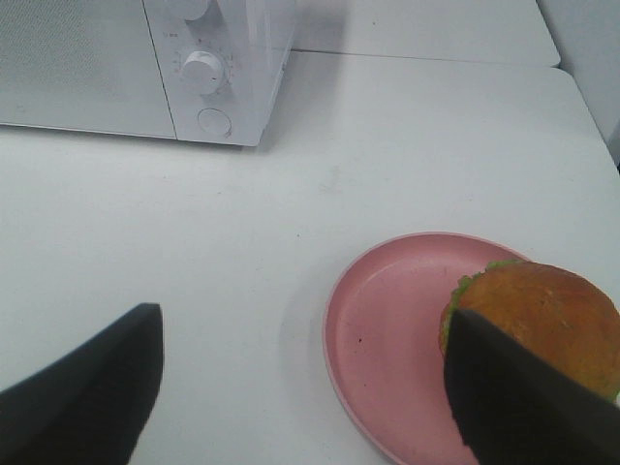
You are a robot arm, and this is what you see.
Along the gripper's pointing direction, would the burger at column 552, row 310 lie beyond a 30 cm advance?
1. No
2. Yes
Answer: 1.
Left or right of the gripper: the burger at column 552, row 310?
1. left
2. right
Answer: 2.
